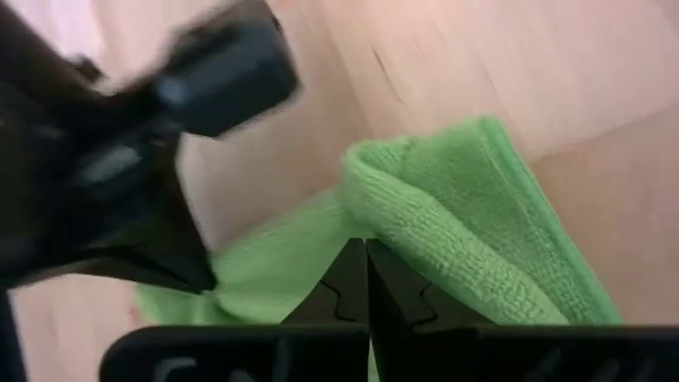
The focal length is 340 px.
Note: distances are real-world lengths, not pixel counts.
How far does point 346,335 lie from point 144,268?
139 millimetres

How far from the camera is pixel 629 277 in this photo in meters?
0.103

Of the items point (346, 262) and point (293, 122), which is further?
point (293, 122)

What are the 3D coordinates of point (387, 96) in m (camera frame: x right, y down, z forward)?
(0.020, -0.039, 0.137)

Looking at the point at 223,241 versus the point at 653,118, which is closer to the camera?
the point at 653,118

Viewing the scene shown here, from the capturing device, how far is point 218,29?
9.1 centimetres

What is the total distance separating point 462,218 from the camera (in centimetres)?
12.0

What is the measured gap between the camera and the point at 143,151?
0.376 ft

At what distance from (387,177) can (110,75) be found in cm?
20.4

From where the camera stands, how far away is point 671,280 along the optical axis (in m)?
0.099

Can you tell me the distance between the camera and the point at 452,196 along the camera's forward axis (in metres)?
0.120

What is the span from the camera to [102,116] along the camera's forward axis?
4.27 inches

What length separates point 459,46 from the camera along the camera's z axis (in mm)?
125

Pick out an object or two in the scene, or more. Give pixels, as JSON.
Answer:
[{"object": "green towel", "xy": [371, 216]}]

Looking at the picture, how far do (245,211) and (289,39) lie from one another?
3.32 inches

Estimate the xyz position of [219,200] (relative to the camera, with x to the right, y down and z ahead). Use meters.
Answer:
(-0.061, 0.003, 0.179)

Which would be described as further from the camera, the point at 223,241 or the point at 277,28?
the point at 223,241

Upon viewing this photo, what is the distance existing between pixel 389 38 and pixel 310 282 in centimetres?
10.5
